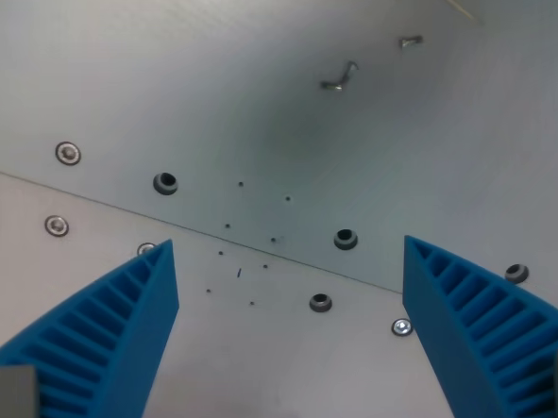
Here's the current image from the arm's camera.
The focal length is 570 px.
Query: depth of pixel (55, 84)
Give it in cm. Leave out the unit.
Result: 38.9
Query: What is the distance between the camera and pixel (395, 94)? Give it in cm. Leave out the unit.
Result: 38.4
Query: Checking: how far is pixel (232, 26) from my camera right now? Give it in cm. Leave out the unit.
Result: 37.0
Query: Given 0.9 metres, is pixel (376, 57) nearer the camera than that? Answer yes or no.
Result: yes
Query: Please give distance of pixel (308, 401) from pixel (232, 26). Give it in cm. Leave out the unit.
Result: 31.4
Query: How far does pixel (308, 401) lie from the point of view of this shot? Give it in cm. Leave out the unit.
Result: 49.3
